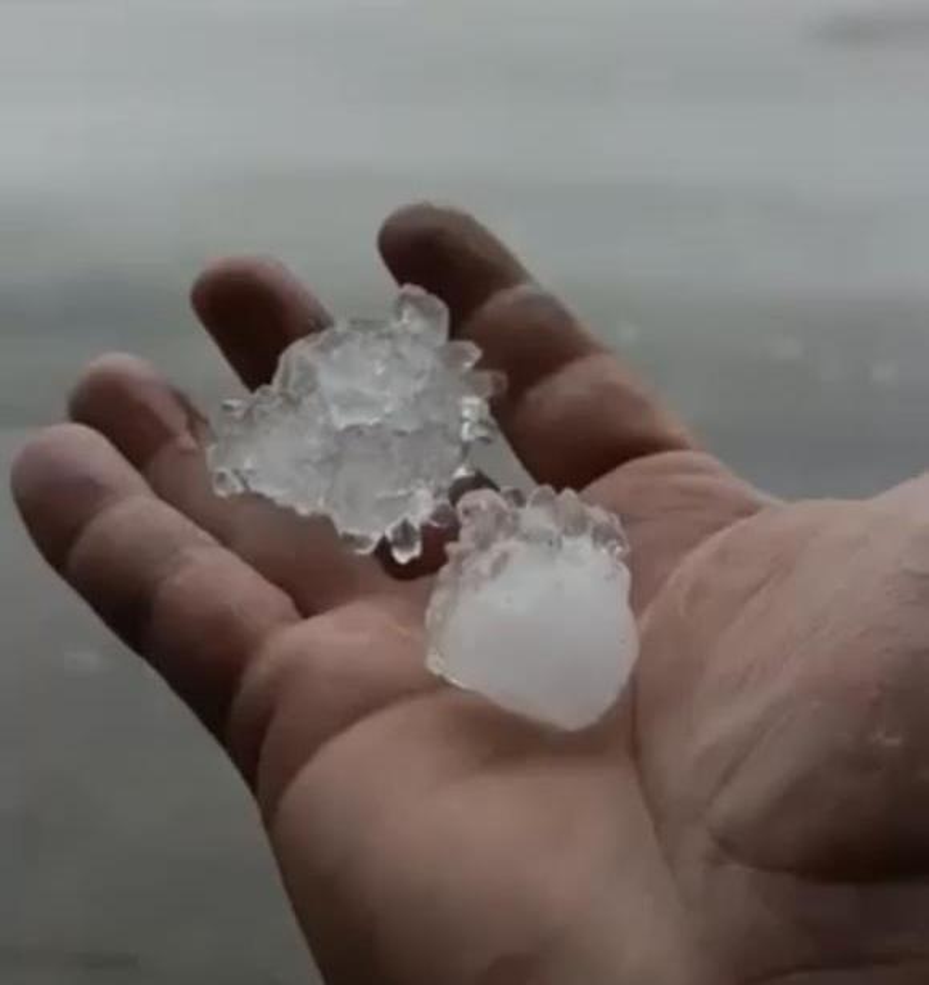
Find the depth of point column 928, row 185. Round it. 0.78 meters
What's the depth of the white ice chunk at pixel column 363, row 425 in this frame? Round it. 0.60 meters
I want to know how far point column 320, row 267 is from the camera. Round it. 0.75 meters
